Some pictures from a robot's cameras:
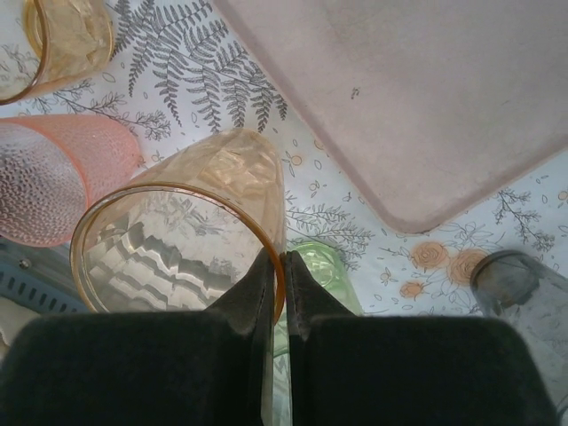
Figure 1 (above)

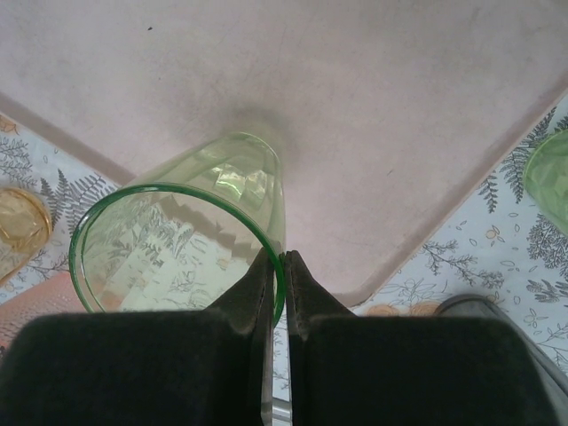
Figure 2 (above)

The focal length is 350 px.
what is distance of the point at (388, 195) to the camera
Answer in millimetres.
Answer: Approximately 267 mm.
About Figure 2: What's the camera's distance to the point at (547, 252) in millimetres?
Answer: 277 mm.
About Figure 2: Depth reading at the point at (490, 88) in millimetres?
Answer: Around 232 mm.
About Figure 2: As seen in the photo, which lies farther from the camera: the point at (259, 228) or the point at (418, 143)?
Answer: It's the point at (418, 143).
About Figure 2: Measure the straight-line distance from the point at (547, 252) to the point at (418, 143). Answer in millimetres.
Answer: Close to 143 mm.
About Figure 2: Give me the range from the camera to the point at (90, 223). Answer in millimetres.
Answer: 128 mm, roughly.
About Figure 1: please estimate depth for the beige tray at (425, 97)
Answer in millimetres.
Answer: 257 mm, roughly.
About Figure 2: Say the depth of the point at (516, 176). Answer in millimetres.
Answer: The point at (516, 176) sits about 256 mm away.
